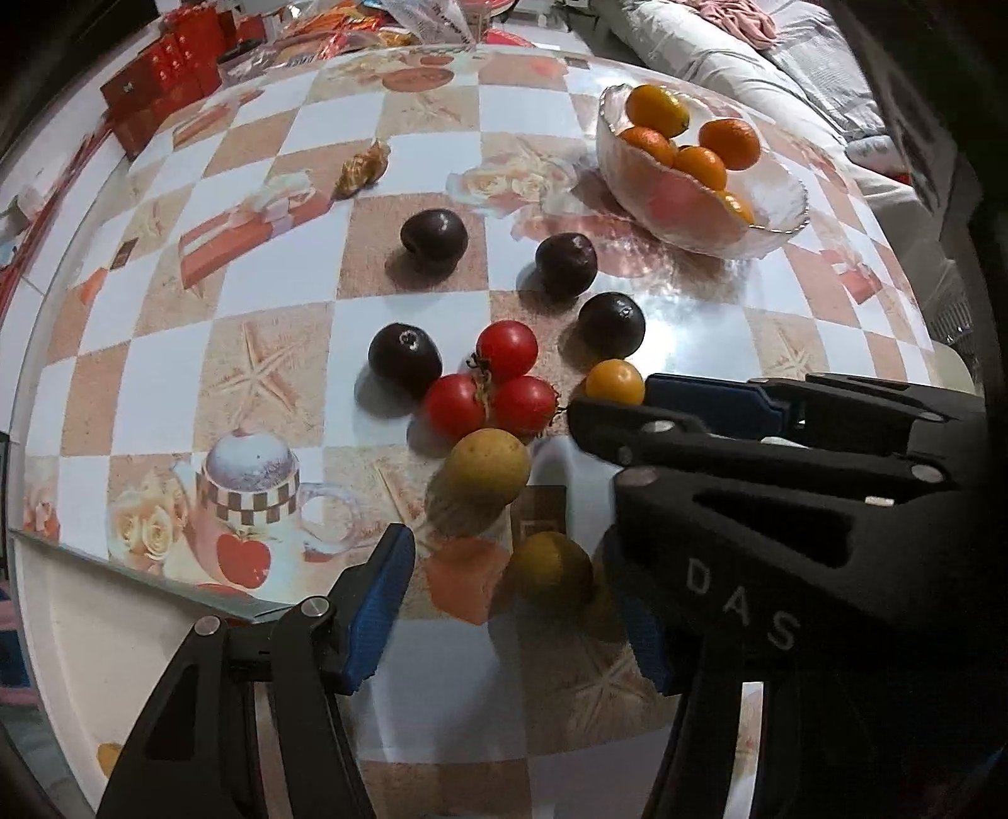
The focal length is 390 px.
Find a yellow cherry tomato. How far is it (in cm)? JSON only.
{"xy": [615, 382], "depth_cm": 13.4}
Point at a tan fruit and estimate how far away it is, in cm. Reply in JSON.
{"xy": [552, 571], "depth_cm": 11.1}
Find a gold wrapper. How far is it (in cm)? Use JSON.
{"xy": [363, 167], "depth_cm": 15.7}
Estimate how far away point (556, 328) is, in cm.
15.6
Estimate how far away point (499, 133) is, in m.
0.187
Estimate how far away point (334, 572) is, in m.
0.124
